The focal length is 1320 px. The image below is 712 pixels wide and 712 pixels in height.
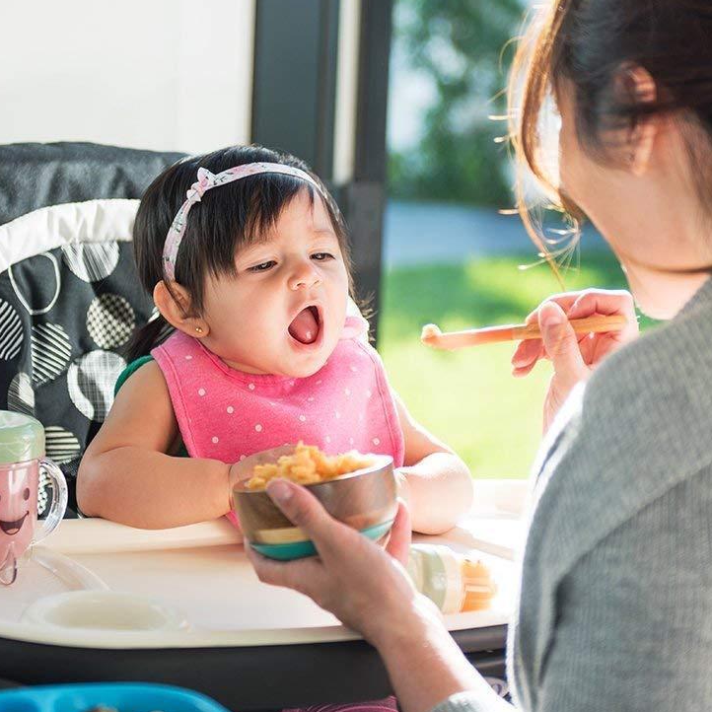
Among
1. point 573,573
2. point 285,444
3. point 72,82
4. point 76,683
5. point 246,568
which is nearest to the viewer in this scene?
point 573,573

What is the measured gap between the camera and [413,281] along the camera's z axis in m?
7.13

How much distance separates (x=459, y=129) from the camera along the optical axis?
24.2ft

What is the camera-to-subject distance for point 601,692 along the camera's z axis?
2.63 ft

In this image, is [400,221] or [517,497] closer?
[517,497]

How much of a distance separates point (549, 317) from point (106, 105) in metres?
1.09

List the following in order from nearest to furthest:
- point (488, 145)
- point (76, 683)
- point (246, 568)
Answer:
point (76, 683)
point (246, 568)
point (488, 145)

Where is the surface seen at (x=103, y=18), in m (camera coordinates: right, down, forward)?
(-0.43, -0.57, 2.25)

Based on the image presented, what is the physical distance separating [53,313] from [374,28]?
1.24 metres

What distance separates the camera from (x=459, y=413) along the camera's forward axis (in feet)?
18.2

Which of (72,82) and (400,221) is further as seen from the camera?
(400,221)

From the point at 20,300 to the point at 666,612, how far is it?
113 cm

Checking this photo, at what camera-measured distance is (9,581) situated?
1.26 meters

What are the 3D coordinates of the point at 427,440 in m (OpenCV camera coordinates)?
(0.09, 0.11, 1.74)

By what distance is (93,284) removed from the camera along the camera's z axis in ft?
6.01

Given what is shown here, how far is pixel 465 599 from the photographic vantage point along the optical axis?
1.26 metres

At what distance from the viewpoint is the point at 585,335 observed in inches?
62.4

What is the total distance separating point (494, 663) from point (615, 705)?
16.4 inches

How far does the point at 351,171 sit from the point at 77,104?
700 millimetres

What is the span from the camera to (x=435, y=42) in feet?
23.9

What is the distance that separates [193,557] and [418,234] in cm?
646

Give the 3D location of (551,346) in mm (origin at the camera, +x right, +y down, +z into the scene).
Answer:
(222, -11, 1494)

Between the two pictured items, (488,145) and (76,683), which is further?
(488,145)
